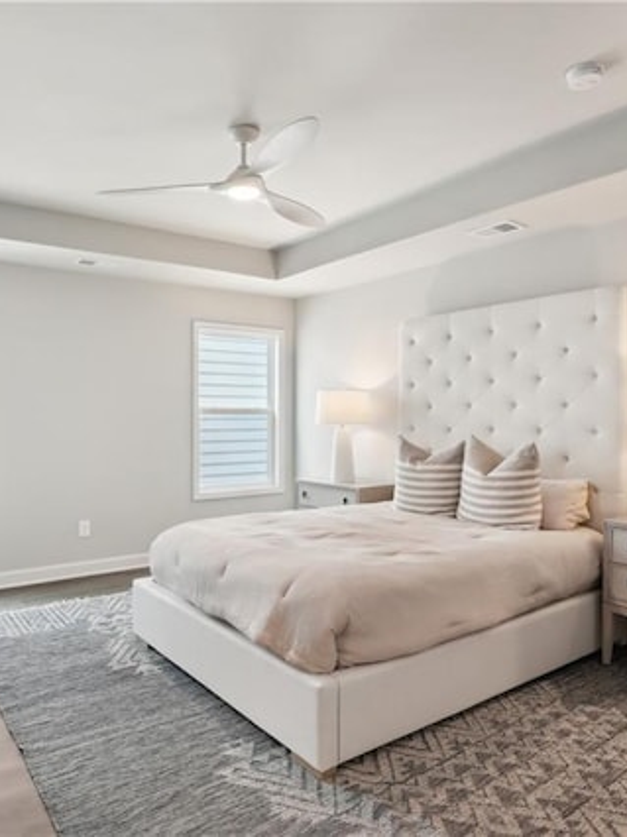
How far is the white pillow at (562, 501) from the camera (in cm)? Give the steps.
Opposite edges: (565, 479), (565, 530)
Physical size ≈ 27.5 cm
Size in the image = 530 - 479 = 51 px
Focal length ≈ 630 px
Depth = focal length * physical size / size in the image = 630 * 27.5 / 51 = 339.7 cm
